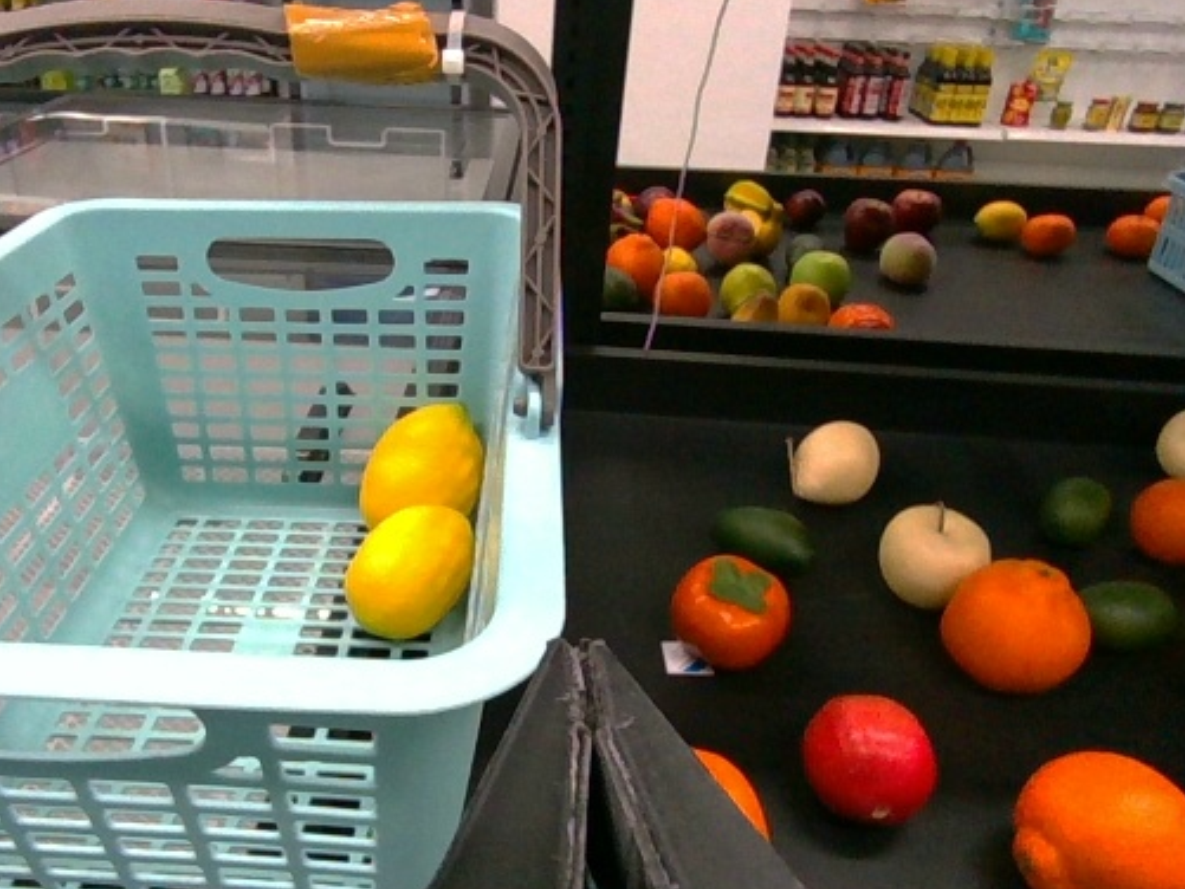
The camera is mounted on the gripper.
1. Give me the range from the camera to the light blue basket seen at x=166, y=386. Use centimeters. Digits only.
55.8
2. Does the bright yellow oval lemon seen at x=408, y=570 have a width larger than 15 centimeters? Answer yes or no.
no
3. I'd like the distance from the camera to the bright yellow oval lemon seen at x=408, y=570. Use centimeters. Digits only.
46.4
